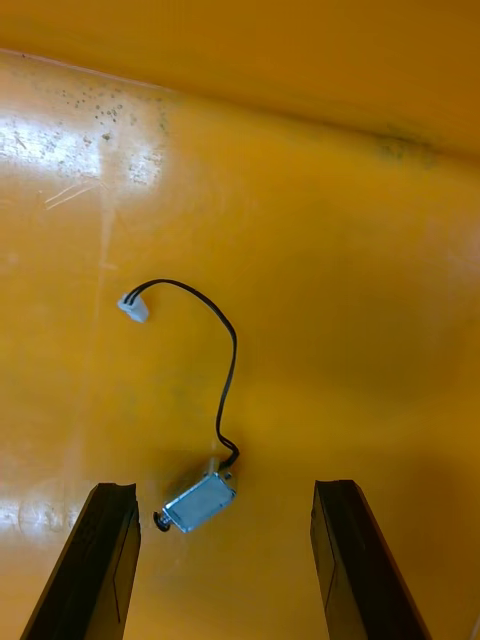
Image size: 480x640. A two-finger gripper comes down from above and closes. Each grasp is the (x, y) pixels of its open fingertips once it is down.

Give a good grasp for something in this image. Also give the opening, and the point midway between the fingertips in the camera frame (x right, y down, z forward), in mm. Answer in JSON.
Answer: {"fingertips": [[155, 459], [225, 530]], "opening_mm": 34, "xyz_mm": [-12, 60, 125]}

